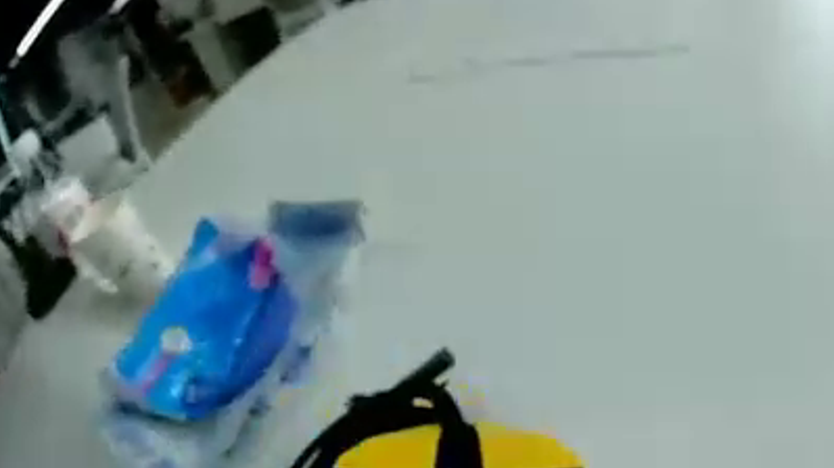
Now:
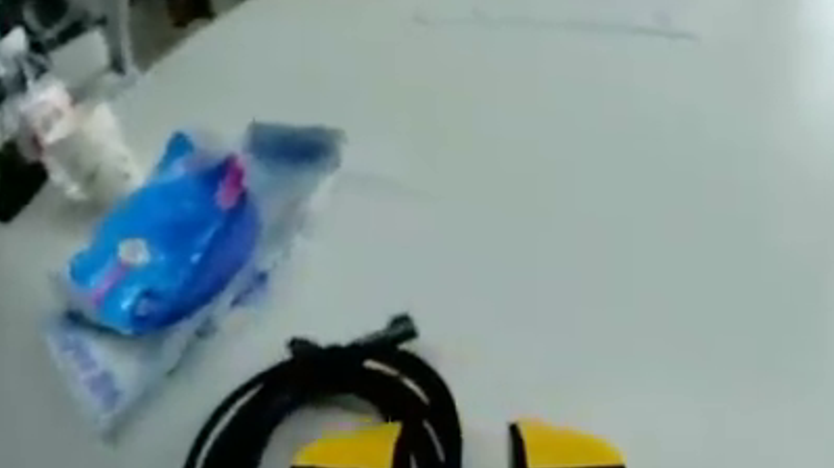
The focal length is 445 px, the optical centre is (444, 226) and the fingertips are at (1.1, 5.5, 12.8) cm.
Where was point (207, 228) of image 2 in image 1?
[245, 311]
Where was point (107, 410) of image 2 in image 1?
out of view
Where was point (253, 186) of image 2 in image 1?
[283, 266]
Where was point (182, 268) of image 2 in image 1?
[227, 353]
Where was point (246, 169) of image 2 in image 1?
[274, 249]
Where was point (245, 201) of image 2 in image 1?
[277, 281]
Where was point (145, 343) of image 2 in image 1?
[200, 428]
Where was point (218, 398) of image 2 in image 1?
out of view
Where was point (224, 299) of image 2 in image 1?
[272, 377]
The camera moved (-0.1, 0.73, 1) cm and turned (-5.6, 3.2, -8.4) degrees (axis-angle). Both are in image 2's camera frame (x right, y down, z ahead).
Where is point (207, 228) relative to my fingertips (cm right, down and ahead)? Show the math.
Same point in image 1: (245, 311)
Lens distortion: too large to triangulate
Estimated depth ≈ 22.6 cm
Right of the camera ≈ -13.3 cm
Down from the camera ≈ 0.1 cm
From the fingertips = (right, down, depth) - fingertips = (-13.3, 0.1, 22.6) - (1.1, 5.5, 12.8) = (-14.4, -5.4, 9.8) cm
Between the fingers? no
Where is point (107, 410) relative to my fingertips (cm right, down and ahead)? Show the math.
Same point in image 1: out of view, so can't triangulate
Estimated depth ≈ 15.1 cm
Right of the camera ≈ -15.9 cm
Down from the camera ≈ 8.7 cm
From the fingertips = (right, down, depth) - fingertips = (-15.9, 8.7, 15.1) - (1.1, 5.5, 12.8) = (-17.0, 3.2, 2.3) cm
Between the fingers? no
